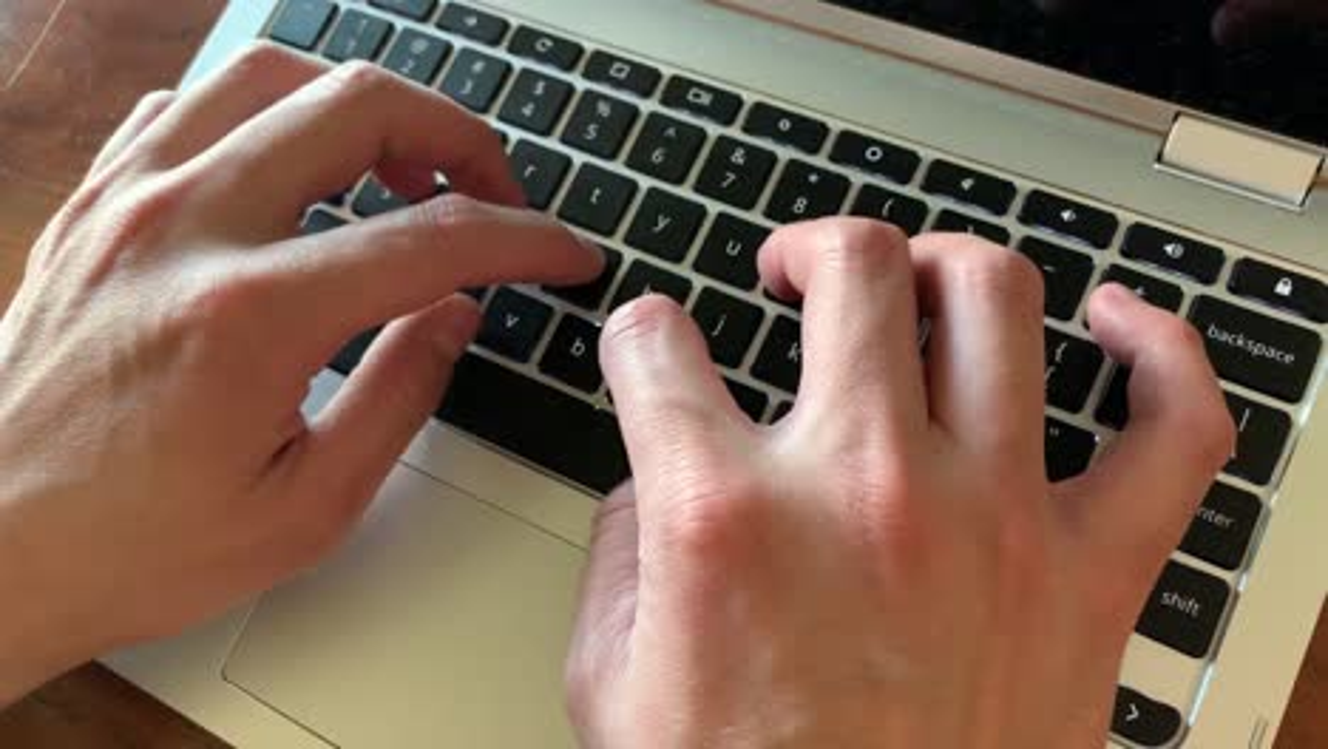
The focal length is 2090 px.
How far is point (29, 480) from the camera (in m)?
0.49
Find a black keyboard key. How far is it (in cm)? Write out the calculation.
Location: (537, 424)
Opposite edges: (452, 381), (628, 469)
Size in pixels = √((628 - 452)² + (469 - 381)²) = 197 px
True size ≈ 4.8 cm
Depth = focal length × true size / size in pixels = 2090 × 4.8 / 197 = 50.9 cm
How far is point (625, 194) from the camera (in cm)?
53.3
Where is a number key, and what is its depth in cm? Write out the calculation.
Location: (807, 194)
Opposite edges: (767, 208), (847, 180)
Size in pixels = √((847 - 767)² + (208 - 180)²) = 85 px
True size ≈ 2.1 cm
Depth = focal length × true size / size in pixels = 2090 × 2.1 / 85 = 51.6 cm
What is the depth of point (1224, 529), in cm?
47.4
